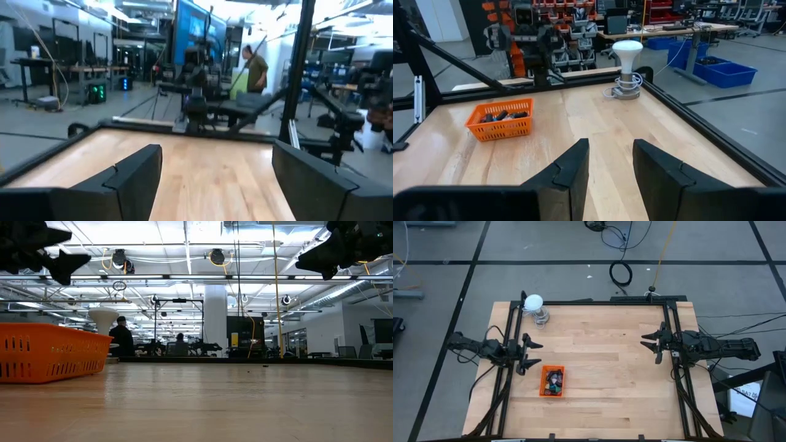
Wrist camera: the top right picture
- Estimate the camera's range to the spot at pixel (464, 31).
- 177.0 inches
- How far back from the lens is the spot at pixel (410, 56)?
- 23.0 inches
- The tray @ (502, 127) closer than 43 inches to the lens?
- Yes
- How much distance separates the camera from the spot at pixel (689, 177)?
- 2.5 inches
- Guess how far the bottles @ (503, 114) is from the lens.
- 20.2 inches
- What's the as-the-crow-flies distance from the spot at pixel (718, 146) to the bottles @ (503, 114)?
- 20.3 inches
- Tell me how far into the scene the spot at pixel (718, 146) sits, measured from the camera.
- 16.9 inches
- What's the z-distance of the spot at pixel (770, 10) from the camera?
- 186.0 inches
